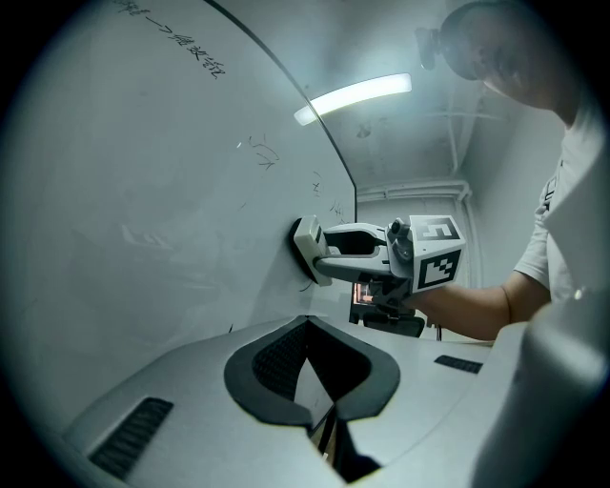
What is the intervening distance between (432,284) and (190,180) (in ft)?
0.926

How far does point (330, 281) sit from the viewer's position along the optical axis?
0.224 meters

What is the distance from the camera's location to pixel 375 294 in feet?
0.659

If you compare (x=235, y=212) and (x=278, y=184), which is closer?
(x=235, y=212)

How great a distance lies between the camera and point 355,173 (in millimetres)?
2385

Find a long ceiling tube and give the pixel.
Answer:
(357, 94)

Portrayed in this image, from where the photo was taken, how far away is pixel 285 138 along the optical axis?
20.1cm

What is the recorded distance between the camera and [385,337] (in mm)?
67

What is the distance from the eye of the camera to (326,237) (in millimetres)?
231

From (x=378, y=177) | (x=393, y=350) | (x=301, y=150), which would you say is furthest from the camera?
(x=378, y=177)

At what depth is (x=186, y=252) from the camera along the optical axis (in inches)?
3.73

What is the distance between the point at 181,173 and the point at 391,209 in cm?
285.7

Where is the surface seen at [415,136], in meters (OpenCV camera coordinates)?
(1.536, -1.501, 1.435)

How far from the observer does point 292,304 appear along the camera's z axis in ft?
0.670

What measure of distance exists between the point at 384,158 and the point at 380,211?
0.919 meters

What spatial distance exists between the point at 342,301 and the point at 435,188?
2673 mm

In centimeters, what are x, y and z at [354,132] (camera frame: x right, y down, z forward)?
(66.5, -151.2, 161.5)

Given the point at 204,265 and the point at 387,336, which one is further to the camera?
the point at 204,265
